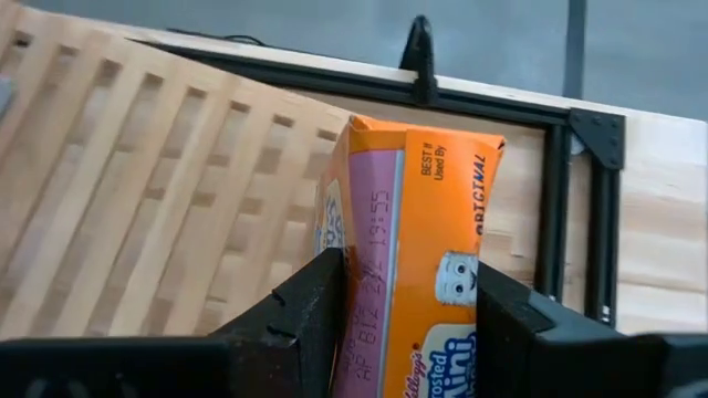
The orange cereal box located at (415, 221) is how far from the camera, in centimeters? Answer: The depth is 7.7cm.
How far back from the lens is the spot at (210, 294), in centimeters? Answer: Around 19.5cm.
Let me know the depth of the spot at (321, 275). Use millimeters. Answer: 83mm.
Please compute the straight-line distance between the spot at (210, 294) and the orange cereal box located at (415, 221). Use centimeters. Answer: 15.8cm or so.
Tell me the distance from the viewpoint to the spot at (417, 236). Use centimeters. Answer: I'd say 7.6cm.
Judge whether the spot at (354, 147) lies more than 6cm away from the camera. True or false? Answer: true
